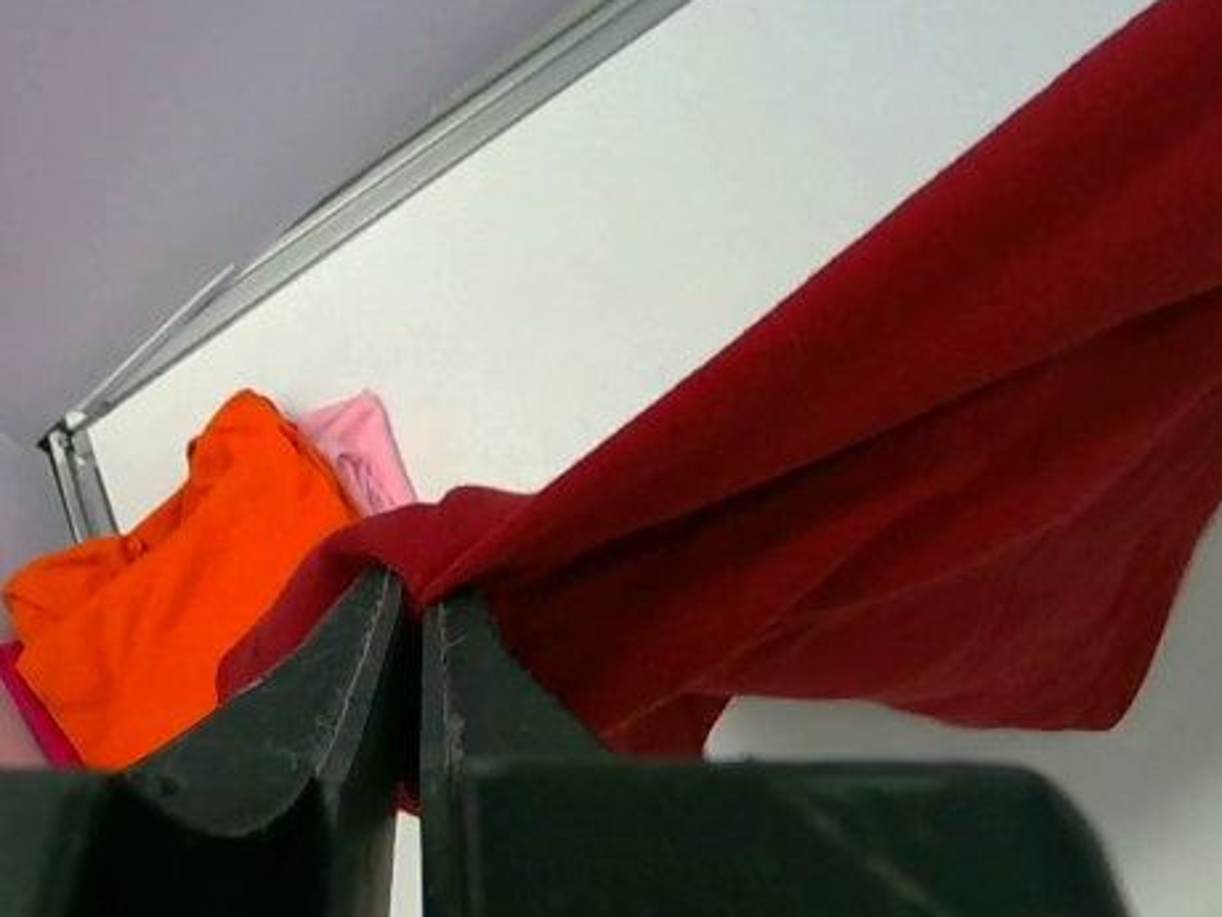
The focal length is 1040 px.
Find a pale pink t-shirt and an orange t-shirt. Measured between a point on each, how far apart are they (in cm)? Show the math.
Pale pink t-shirt: at (357, 450), depth ≈ 67.6 cm
Orange t-shirt: at (163, 588), depth ≈ 61.9 cm
Offset across the image ≈ 13.8 cm
Depth offset = 67.6 - 61.9 = 5.7 cm
Straight-line distance = sqrt(offset across the image^2 + depth offset^2) = sqrt(13.8^2 + 5.7^2) = 14.9 cm
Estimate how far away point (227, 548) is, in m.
0.612
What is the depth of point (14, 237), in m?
0.703
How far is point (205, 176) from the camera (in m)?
0.734
